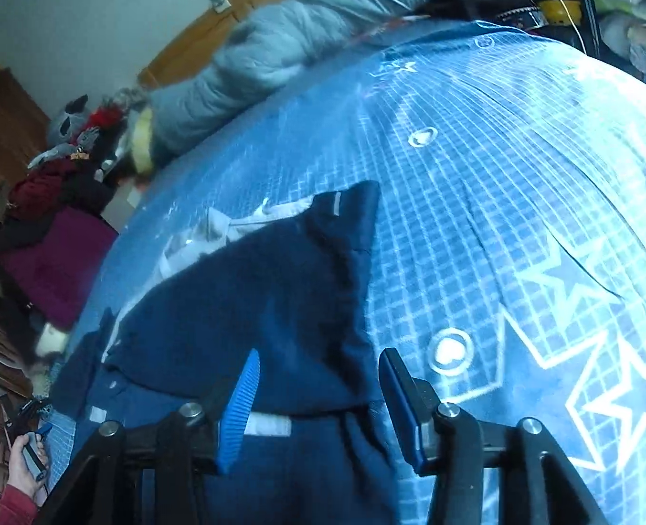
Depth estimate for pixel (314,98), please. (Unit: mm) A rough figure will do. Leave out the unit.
570
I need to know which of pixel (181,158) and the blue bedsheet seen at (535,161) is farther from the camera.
pixel (181,158)
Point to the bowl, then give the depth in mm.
not in frame
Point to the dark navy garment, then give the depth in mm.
(263,305), 275 millimetres
